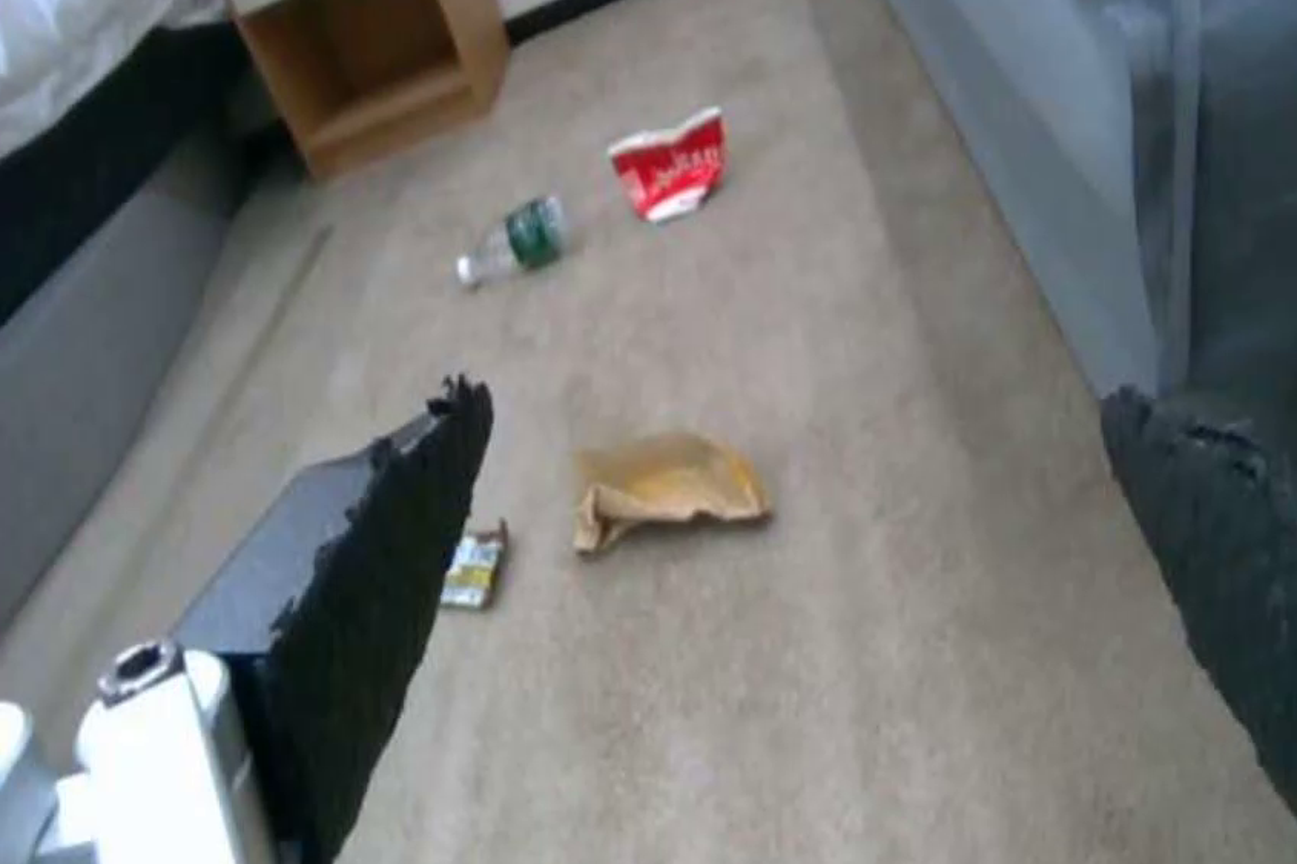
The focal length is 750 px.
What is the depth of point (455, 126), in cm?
156.3
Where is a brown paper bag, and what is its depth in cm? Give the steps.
Pixel: (666, 478)
Edges: (581, 502), (751, 467)
Apparent size = sqrt((751 - 581)^2 + (502 - 467)^2) = 174 px
Real size: about 15.5 cm
Depth = focal length * real size / apparent size = 750 * 15.5 / 174 = 66.8 cm
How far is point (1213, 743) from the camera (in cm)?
45.8
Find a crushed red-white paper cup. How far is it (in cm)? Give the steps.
Pixel: (671, 168)
Edges: (624, 186), (725, 151)
Apparent size = sqrt((725 - 624)^2 + (186 - 151)^2) = 107 px
Real size: about 15.0 cm
Depth = focal length * real size / apparent size = 750 * 15.0 / 107 = 105.1 cm
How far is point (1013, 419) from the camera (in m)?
0.659
